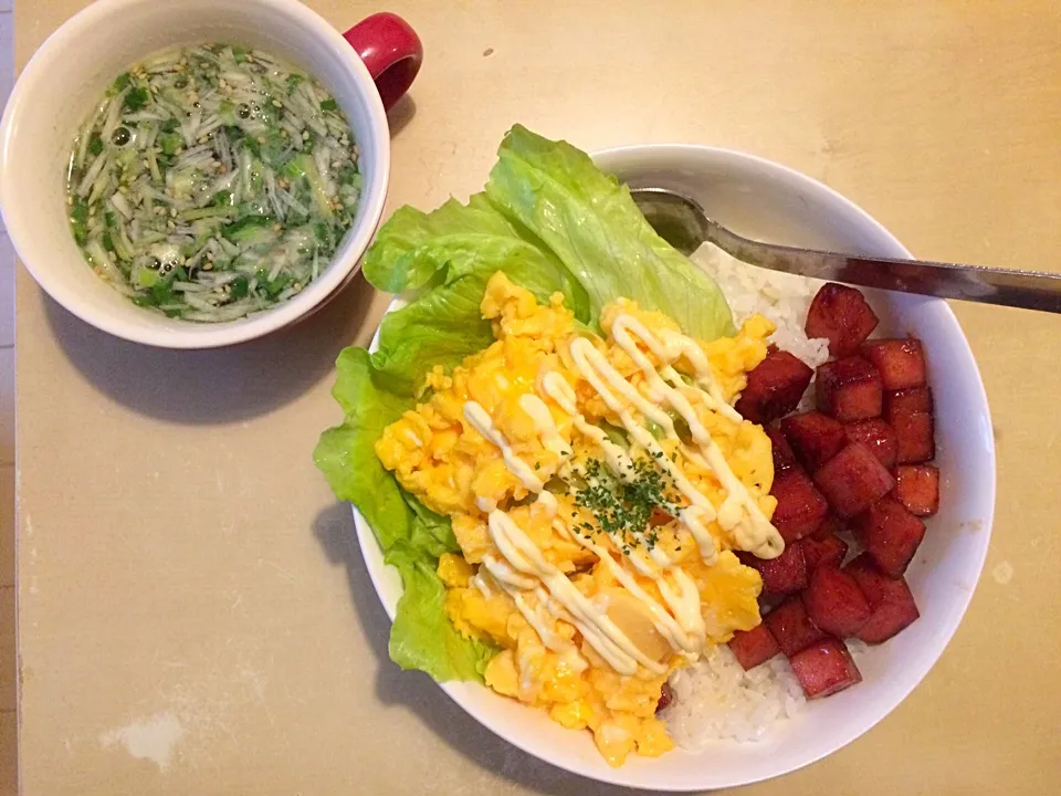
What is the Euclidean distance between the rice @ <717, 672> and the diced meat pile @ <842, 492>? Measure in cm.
approx. 7.1 centimeters
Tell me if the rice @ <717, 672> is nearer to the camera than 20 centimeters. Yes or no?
no
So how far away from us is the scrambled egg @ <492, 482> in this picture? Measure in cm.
approx. 35.3 centimeters
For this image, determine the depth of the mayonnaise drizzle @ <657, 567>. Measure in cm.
approx. 35.9 centimeters
